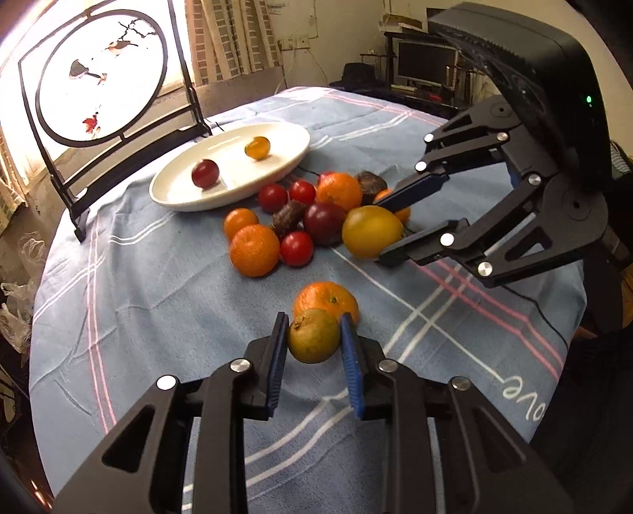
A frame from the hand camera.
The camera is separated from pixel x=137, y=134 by 0.346 m.
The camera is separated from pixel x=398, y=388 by 0.065 m.
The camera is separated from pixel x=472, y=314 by 0.152 m.
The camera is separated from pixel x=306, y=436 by 0.117 m.
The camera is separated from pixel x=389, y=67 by 1.185 m.
